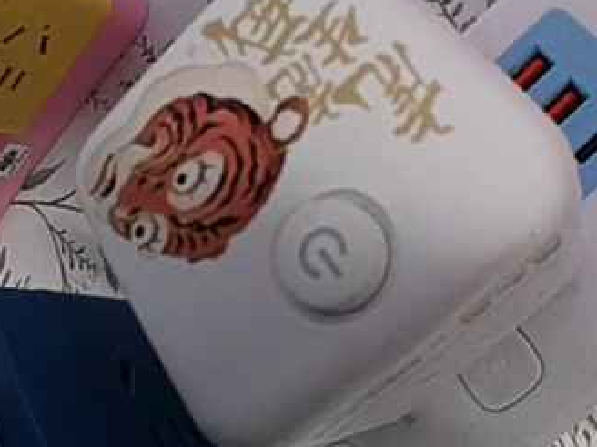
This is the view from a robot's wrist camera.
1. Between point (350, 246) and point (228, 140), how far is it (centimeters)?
Approximately 2.1 cm.
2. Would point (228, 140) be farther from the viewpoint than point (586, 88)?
no
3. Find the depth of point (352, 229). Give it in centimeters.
Maybe 6.7 cm.
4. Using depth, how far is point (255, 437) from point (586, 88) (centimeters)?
My estimate is 8.7 cm.
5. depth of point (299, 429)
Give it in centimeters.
Point (299, 429) sits about 7.0 cm away.
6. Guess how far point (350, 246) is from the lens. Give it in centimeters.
Maybe 6.7 cm.
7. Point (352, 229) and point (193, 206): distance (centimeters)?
They're about 2.2 cm apart.
